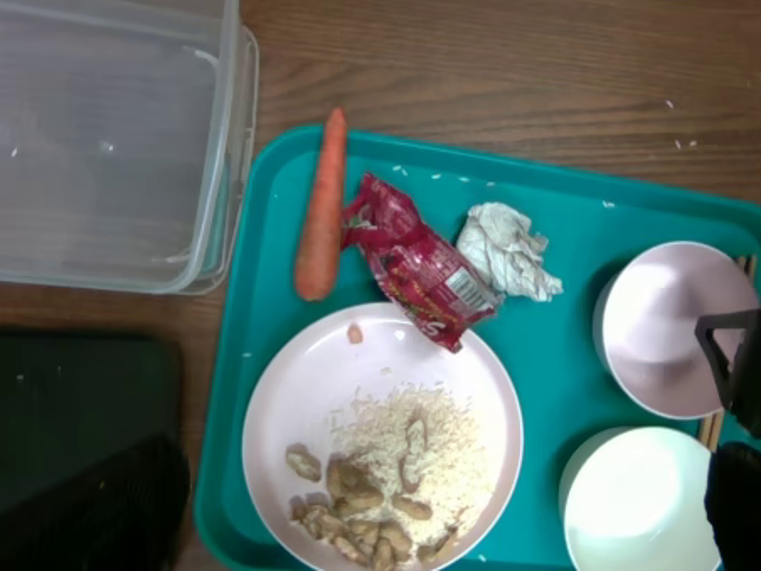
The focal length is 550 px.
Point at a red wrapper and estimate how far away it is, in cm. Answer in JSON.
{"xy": [426, 277], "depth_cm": 37.5}
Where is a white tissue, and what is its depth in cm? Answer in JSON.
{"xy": [499, 245], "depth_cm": 36.4}
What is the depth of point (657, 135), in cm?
42.8
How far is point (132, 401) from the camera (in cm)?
35.4
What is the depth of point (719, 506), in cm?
9.1
